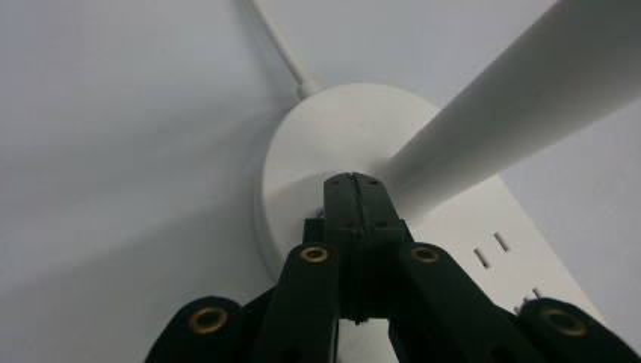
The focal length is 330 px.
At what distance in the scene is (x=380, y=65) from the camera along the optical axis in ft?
0.615

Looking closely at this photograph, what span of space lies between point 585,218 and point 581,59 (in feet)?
0.592

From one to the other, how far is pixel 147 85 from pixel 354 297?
0.414 feet

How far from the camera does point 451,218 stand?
0.123 m

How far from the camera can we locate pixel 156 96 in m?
0.142

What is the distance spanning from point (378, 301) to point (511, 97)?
0.054 m

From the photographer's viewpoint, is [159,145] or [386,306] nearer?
[386,306]

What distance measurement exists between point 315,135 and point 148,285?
0.080 meters

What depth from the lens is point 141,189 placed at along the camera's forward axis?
4.97 inches

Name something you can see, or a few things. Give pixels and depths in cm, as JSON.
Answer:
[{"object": "stem", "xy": [513, 99], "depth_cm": 6.3}]

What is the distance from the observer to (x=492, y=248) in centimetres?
12.4

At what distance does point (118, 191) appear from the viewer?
124 mm

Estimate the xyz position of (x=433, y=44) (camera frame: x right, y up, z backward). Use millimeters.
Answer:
(71, 87, -207)

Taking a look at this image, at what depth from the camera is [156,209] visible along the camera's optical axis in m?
0.125

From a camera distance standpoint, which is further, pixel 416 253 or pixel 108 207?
pixel 108 207

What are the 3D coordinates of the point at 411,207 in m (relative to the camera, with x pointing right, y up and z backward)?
(0.027, -0.008, -0.096)

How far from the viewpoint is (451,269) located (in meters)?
0.067
